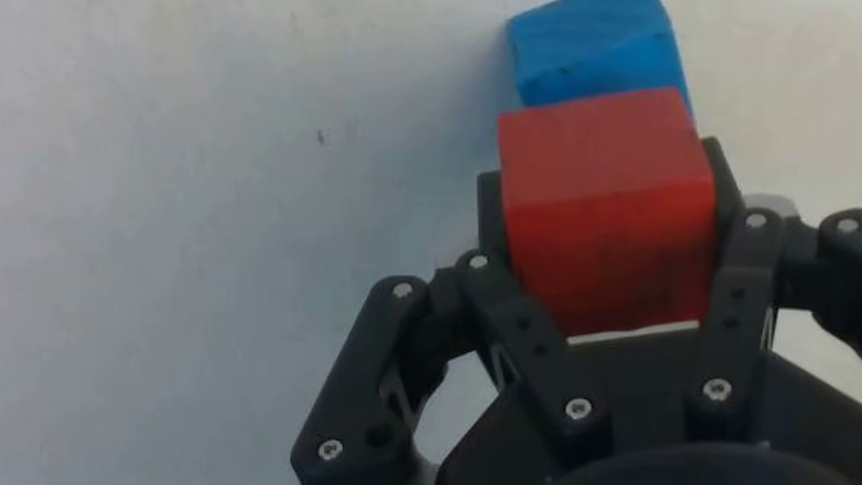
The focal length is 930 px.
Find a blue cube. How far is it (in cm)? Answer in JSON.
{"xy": [595, 40], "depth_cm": 28.1}
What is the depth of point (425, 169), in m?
0.354
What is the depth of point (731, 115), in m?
0.345
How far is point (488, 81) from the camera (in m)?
0.332
